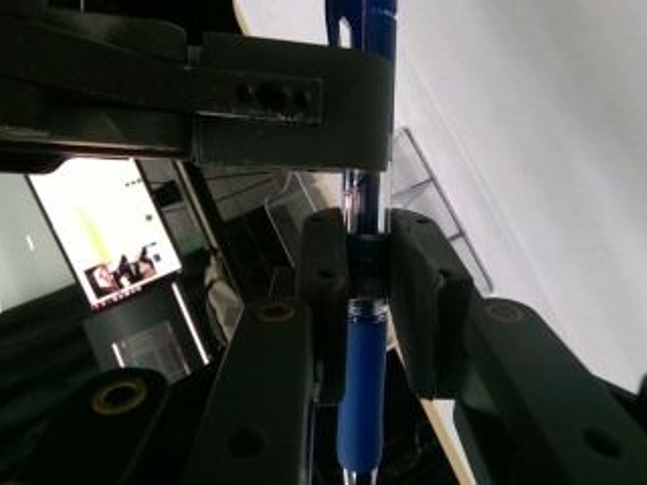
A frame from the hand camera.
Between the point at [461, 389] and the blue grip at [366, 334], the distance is one inch.
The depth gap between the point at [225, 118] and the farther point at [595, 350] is six inches.
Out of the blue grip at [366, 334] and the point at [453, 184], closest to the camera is the blue grip at [366, 334].
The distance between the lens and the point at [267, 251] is fifty-eight inches.
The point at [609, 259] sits eight inches from the camera.
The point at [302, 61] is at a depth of three inches.
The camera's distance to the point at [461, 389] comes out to three inches.
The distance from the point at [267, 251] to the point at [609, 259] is fifty-two inches.
